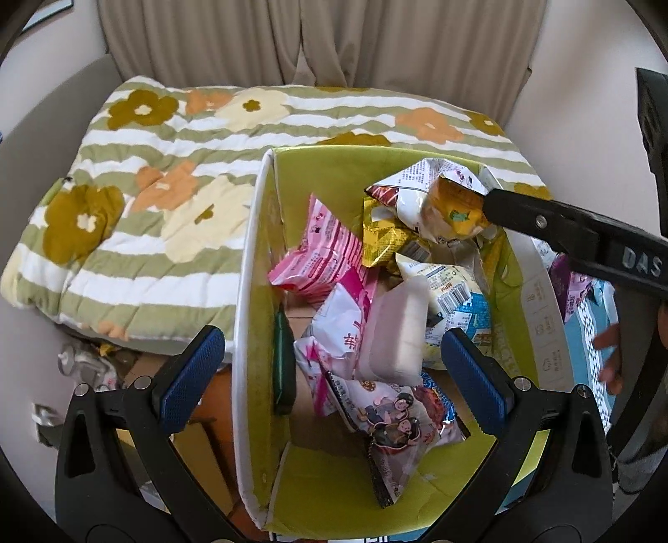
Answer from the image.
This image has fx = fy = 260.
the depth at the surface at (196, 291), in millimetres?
Approximately 457 millimetres.
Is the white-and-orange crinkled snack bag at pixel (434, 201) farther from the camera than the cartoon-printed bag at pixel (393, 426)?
yes
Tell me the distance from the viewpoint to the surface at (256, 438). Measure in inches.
Somewhere near 4.6 inches.
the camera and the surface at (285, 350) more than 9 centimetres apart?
yes
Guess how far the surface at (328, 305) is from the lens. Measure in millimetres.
It's 218 millimetres away.
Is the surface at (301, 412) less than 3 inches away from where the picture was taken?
no
